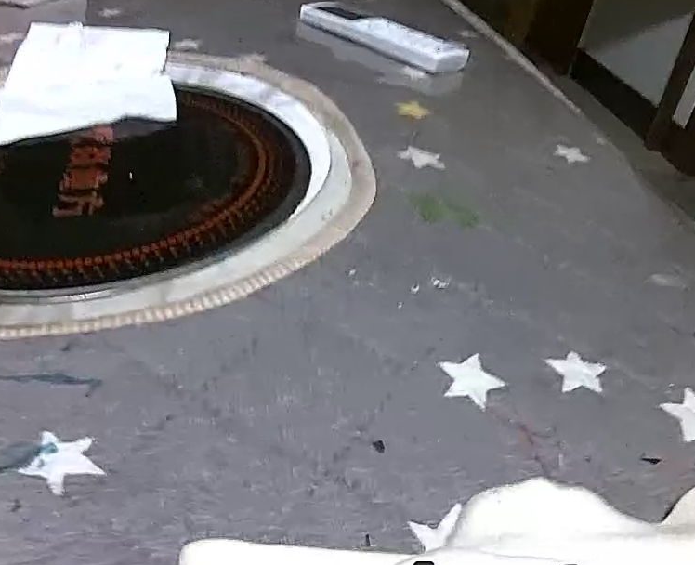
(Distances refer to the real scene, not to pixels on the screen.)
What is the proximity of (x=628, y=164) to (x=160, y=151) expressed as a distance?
301 millimetres

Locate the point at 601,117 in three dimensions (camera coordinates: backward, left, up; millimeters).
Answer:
(-2564, -967, 683)

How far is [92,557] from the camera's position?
0.555 feet

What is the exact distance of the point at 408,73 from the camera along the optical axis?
511 millimetres

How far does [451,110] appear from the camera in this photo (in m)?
0.462

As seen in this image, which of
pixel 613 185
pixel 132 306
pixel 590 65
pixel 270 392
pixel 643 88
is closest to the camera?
pixel 270 392

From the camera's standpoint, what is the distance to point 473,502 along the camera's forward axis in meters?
0.190

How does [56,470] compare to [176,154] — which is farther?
[176,154]

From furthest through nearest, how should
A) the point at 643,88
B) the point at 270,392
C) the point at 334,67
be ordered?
the point at 643,88, the point at 334,67, the point at 270,392

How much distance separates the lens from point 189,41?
0.517 metres

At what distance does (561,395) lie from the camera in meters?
0.244

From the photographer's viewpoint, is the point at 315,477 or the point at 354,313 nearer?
the point at 315,477

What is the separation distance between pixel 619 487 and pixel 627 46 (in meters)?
2.729

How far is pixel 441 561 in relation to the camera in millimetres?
162

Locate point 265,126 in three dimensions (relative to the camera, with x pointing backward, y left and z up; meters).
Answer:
(-0.403, 0.051, 0.092)

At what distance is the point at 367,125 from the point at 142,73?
0.520ft

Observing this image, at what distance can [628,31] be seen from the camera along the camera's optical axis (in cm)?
251.2

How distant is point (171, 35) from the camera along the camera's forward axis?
52.2cm

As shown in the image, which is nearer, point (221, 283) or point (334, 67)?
point (221, 283)

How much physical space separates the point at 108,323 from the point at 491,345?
0.146 meters

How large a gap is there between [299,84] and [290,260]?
21.2cm

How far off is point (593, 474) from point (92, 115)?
1.114ft

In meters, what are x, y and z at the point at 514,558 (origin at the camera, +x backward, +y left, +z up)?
(-0.163, -0.042, -0.070)
